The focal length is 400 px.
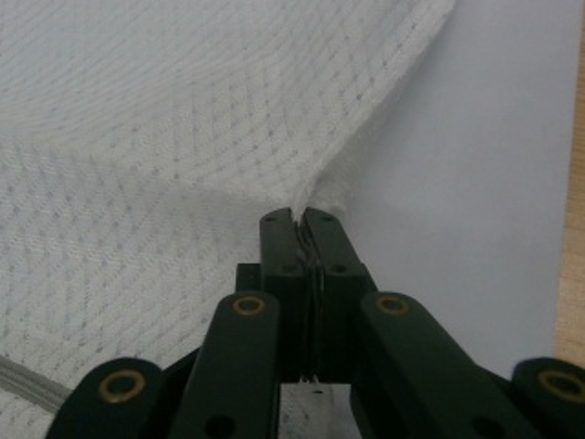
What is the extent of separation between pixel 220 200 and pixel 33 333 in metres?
0.07

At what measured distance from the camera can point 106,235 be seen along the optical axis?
125 millimetres

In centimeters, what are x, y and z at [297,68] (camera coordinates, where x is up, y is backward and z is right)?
(5.5, -14.6, 0.1)

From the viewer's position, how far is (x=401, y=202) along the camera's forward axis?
129 millimetres

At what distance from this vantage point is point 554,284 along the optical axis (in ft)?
0.46

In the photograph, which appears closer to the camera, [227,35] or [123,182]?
[123,182]

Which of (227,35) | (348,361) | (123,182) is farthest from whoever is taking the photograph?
(227,35)

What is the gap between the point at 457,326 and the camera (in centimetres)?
13.4

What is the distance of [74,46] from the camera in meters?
0.17

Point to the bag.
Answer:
(105, 165)

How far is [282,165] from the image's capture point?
0.13 meters

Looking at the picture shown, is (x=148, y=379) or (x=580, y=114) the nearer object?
(x=148, y=379)

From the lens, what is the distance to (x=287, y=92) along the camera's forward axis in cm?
14.2

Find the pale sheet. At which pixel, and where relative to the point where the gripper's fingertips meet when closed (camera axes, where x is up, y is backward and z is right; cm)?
(479,165), offset (2.6, -3.8, 6.8)

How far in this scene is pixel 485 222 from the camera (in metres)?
0.14

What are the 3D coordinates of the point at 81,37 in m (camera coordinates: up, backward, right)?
(0.081, -0.170, -0.094)

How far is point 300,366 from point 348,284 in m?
0.02

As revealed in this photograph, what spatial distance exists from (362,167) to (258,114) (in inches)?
1.61
